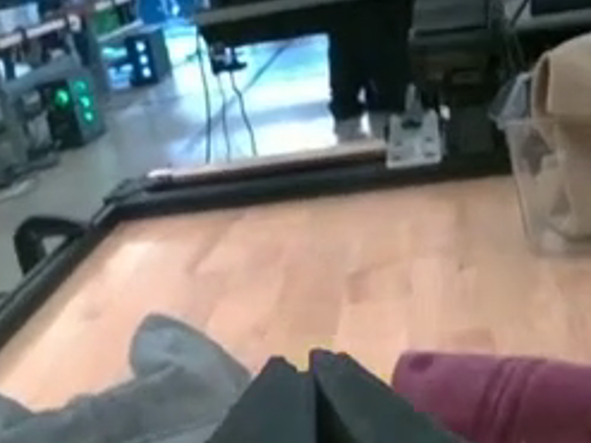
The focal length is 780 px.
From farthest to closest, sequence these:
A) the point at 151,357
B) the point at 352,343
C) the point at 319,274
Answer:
the point at 319,274 > the point at 352,343 > the point at 151,357

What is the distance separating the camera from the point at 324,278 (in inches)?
23.25

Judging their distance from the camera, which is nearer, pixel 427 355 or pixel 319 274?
pixel 427 355

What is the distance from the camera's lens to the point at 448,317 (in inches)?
19.79

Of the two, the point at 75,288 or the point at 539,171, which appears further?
the point at 75,288

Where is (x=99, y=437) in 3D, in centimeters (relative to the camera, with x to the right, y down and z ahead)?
(-9.0, 9.8, 34.5)

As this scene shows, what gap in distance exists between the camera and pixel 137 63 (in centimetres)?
528.0

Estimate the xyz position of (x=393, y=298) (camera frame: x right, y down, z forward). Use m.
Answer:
(0.066, 0.053, 0.541)

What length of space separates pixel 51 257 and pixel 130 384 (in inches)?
14.28

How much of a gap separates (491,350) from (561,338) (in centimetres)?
3.9

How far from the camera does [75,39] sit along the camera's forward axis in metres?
4.98

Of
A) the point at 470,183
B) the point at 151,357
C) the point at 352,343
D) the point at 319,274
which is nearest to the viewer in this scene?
the point at 151,357

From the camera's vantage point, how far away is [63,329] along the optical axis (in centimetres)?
58.3

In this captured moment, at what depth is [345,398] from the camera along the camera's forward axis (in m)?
0.09

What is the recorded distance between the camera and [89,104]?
4.80 meters

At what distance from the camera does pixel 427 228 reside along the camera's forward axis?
64.8cm

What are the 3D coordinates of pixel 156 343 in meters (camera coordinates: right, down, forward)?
(-0.076, 0.067, 0.417)

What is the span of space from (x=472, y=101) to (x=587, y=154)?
0.23 m

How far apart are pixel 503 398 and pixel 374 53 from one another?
3.432ft

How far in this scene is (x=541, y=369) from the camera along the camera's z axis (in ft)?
0.88

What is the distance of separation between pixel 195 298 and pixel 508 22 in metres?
0.37

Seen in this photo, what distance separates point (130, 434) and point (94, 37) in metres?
5.03

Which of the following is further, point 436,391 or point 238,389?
point 238,389
